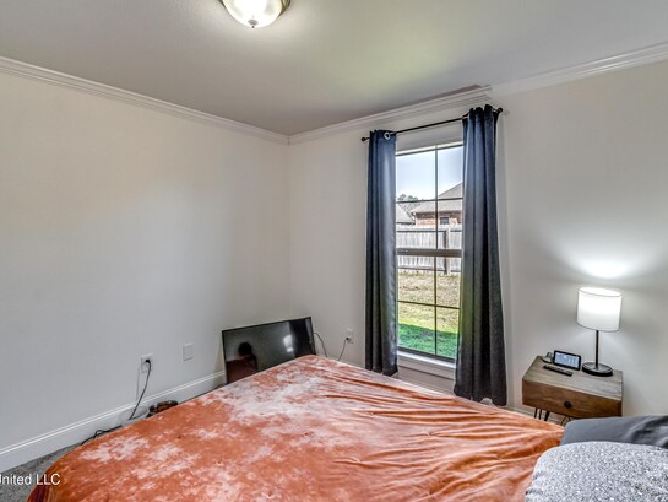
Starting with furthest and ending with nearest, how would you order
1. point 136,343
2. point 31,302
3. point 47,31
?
point 136,343
point 31,302
point 47,31

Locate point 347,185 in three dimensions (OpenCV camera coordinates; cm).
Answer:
(14, -64, 329)

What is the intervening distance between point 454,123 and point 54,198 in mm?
2872

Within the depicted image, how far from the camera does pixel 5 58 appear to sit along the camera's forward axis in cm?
207

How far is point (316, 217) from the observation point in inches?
140

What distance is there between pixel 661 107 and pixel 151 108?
3424 mm

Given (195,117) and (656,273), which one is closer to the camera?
(656,273)

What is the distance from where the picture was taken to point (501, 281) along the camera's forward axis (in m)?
2.38

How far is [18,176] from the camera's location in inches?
85.9

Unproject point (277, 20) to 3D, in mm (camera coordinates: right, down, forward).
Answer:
(-272, -1135, 1660)

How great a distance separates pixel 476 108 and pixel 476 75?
0.26 meters

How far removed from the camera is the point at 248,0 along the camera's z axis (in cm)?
147

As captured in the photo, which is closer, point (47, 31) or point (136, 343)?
point (47, 31)

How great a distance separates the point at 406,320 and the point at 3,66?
130 inches

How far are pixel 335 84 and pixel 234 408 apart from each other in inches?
83.8

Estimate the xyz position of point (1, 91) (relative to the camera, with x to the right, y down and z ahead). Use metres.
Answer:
(-1.99, -0.96, 2.12)

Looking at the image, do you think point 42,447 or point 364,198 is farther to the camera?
point 364,198

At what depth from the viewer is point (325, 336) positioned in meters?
3.51

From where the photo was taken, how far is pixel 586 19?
1.58 meters

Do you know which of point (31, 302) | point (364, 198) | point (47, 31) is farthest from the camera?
point (364, 198)

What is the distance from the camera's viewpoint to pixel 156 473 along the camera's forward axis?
122 centimetres

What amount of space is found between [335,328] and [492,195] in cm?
196

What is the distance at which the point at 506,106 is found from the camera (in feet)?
7.65
